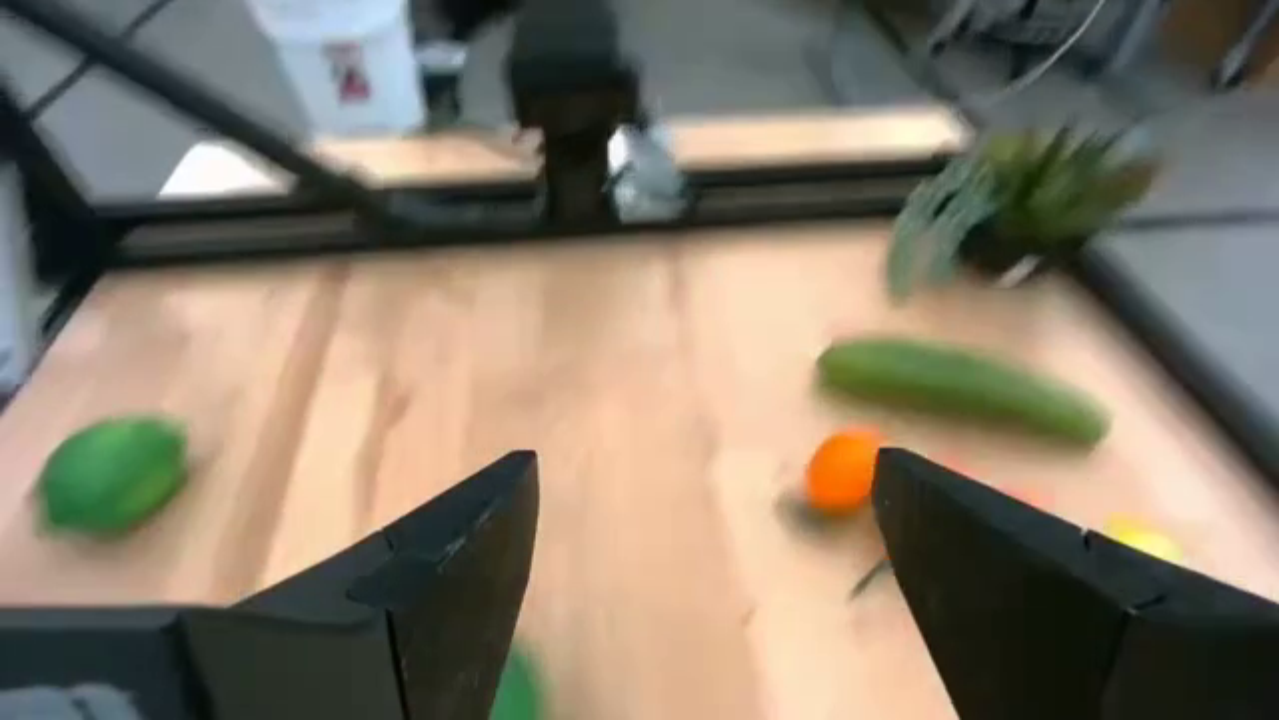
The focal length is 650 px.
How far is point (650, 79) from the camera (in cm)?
257.6
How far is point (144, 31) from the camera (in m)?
2.774
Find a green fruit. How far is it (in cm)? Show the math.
Position in the image: (112, 473)
Edge pixels: (110, 421), (110, 535)
Size in the image = 535 − 421 = 114 px
Physical size ≈ 5.6 cm
Distance from the camera = focal length × physical size / size in the image = 650 × 5.6 / 114 = 31.9 cm
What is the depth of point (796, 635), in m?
0.299
